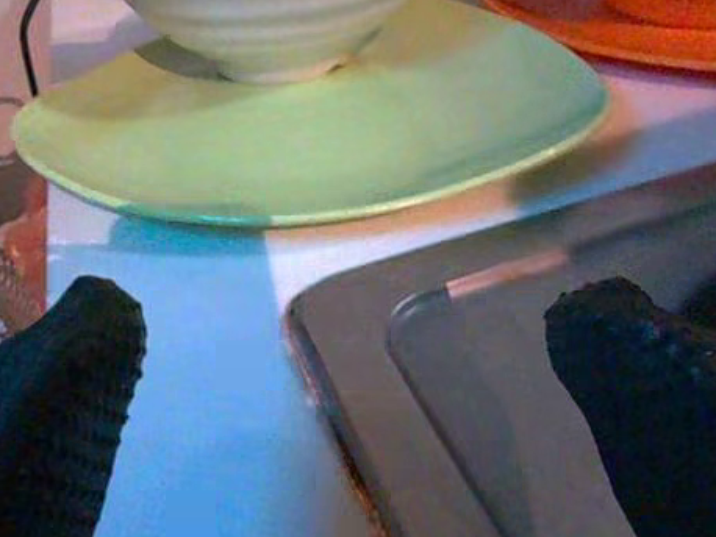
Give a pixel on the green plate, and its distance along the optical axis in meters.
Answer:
(316, 125), 0.232 meters

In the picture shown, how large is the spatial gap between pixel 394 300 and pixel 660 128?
13.3cm

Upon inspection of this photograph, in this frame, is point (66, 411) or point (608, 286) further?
point (608, 286)

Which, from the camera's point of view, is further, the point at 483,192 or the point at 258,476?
the point at 483,192

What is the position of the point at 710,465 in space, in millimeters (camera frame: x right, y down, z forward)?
(37, 21, 69)

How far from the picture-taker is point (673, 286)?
0.173m

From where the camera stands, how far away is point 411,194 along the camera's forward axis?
0.599 ft

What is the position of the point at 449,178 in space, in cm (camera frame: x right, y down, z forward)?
(2.7, -2.7, 18.7)

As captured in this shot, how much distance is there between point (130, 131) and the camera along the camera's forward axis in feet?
0.774

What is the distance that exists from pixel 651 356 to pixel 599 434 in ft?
0.057

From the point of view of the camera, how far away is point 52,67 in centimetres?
32.5

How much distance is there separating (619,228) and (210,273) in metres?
0.120

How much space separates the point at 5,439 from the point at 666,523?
0.243 ft

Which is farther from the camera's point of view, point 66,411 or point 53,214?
point 53,214

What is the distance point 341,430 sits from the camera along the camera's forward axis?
136 millimetres

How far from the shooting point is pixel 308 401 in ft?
0.467

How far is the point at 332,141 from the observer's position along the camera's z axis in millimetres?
222

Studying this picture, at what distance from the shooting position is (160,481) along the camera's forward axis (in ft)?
0.425
